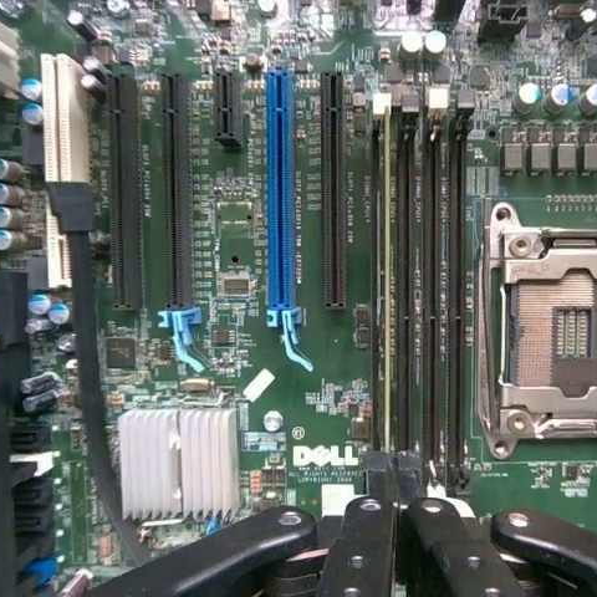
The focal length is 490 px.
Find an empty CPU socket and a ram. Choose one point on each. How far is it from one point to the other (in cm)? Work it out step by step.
Empty CPU socket: pixel (571, 330), depth ≈ 19.8 cm
Ram: pixel (386, 286), depth ≈ 19.5 cm
Gap across the image ≈ 7.7 cm
Depth gap = 19.8 − 19.5 = 0.3 cm
Straight-line distance = √(gap across the image² + depth gap²) = √(7.7² + 0.3²) = 7.7 cm
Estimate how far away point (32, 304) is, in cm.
18.9
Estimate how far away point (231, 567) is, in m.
0.085
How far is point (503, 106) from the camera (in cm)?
19.5
